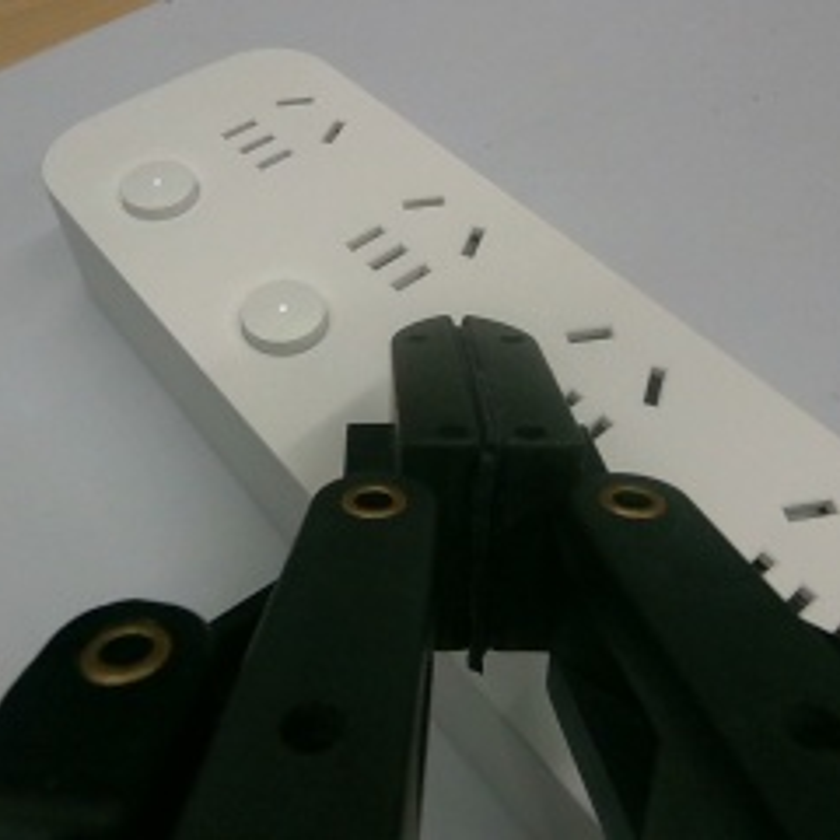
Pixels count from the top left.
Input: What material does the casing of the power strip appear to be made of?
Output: It appears to be plastic.
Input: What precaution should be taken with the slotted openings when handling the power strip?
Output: Keep metal objects out of them.
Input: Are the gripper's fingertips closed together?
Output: Yes, they are.
